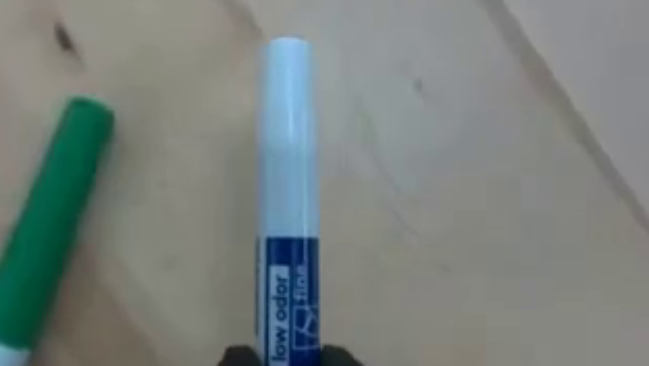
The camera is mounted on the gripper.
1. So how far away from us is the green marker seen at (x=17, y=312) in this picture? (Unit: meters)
~0.113 m
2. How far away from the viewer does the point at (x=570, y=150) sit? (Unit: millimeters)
~141 mm
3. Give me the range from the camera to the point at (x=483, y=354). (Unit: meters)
~0.132 m
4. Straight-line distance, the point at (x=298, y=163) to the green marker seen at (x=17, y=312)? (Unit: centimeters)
~5.8 cm
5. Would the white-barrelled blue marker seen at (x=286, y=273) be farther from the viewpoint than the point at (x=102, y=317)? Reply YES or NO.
NO
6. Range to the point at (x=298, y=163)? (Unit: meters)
~0.105 m
